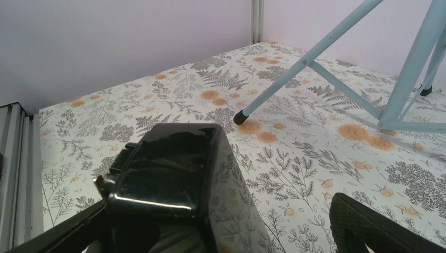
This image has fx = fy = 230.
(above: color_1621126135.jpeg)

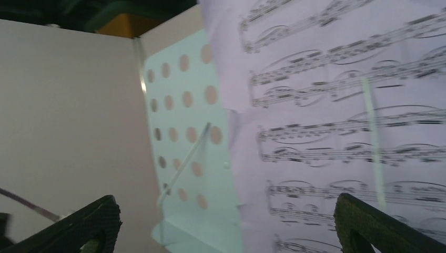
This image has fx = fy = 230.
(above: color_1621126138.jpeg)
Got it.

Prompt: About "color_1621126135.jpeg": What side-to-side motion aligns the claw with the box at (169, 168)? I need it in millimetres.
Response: left by 17

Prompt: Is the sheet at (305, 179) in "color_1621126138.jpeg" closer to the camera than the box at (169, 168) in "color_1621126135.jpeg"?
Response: No.

